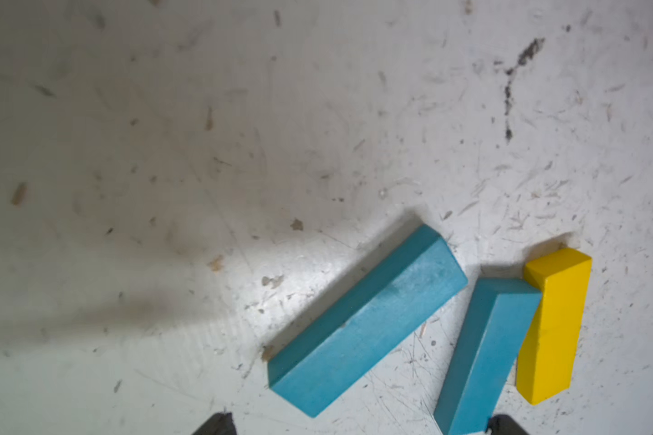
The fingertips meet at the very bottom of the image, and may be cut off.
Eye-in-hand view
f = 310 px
### Give the end-effector-frame move to the lone teal block at 366,321, all three parts.
0.2cm to the right, 0.9cm up and 3.9cm forward from the fingertips.

